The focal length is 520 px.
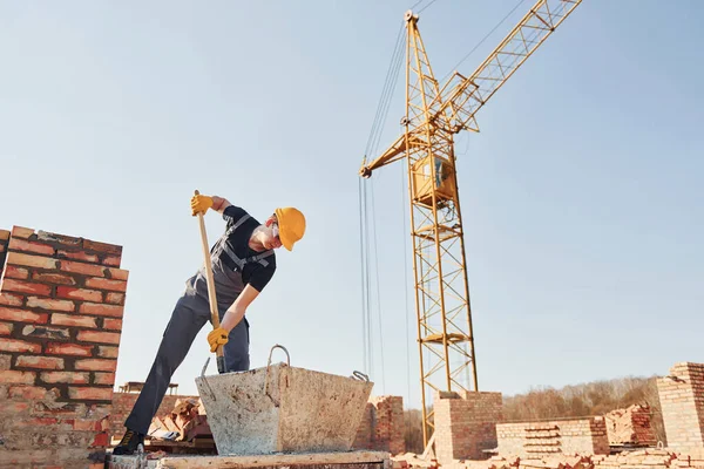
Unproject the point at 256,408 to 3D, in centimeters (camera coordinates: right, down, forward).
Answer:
(-43, 78, 233)

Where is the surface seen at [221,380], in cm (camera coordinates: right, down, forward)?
(-62, 70, 248)

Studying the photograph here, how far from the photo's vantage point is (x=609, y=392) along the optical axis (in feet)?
87.1

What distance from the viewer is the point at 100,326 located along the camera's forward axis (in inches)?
110

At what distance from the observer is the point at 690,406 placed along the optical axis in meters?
9.41

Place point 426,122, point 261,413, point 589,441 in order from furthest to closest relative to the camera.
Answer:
point 426,122 → point 589,441 → point 261,413

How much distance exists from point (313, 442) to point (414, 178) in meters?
15.6

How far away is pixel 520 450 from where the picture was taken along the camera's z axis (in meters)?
9.58

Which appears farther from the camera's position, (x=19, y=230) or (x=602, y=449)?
(x=602, y=449)

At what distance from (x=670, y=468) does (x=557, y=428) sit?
1.99 metres

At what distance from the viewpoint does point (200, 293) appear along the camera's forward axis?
3127 millimetres

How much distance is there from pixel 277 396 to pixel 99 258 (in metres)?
1.40

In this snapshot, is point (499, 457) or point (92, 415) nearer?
point (92, 415)

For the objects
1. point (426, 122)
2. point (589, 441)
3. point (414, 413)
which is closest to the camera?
point (589, 441)

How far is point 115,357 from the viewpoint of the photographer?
2.79m

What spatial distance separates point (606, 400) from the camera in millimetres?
25578

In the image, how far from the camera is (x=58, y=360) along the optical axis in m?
2.63

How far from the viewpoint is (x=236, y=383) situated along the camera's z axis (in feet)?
7.86

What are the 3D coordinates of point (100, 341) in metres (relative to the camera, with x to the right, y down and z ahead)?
(-1.34, 0.57, 2.77)

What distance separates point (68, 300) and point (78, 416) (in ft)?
1.95

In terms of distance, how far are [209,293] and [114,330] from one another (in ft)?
1.74

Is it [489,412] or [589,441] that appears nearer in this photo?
[589,441]

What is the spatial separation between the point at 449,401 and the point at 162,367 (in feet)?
30.6
